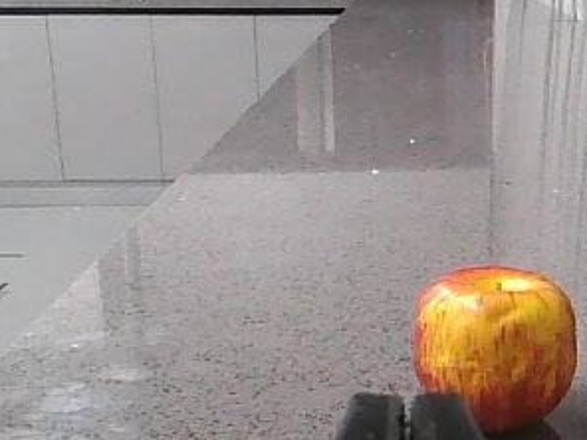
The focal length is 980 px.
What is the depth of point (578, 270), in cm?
63.7
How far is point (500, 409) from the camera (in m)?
0.40
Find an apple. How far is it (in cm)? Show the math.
Pixel: (494, 347)
Opposite edges: (495, 266), (495, 433)
Apparent size = 433 - 266 = 167 px
Physical size ≈ 7.3 cm
Distance from the camera = focal length · physical size / apparent size = 980 · 7.3 / 167 = 42.8 cm
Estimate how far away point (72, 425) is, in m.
0.44
